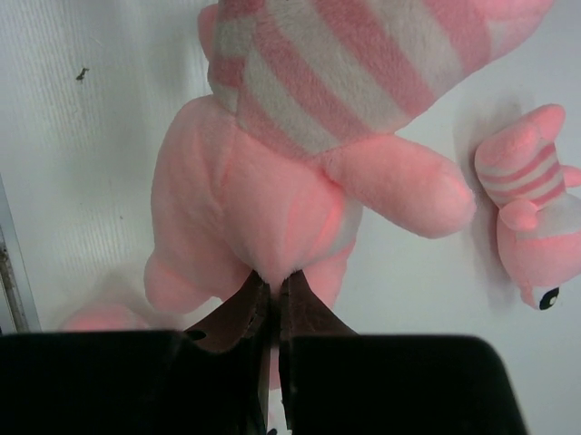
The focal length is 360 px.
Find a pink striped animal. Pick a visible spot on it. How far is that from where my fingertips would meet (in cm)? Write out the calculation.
Where the fingertips would meet: at (279, 266), depth ≈ 14.9 cm
Pink striped animal: at (523, 177), depth ≈ 33.2 cm
Forward = object depth − fingertip depth = 33.2 − 14.9 = 18.3 cm
Right of the fingertips ≈ 22.1 cm
Down from the fingertips ≈ -6.0 cm
Straight-line distance = √(forward² + right² + down²) = √(18.3² + 22.1² + (-6.0)²) = 29.3 cm
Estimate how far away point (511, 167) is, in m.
0.328
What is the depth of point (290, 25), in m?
0.098
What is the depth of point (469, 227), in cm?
39.7
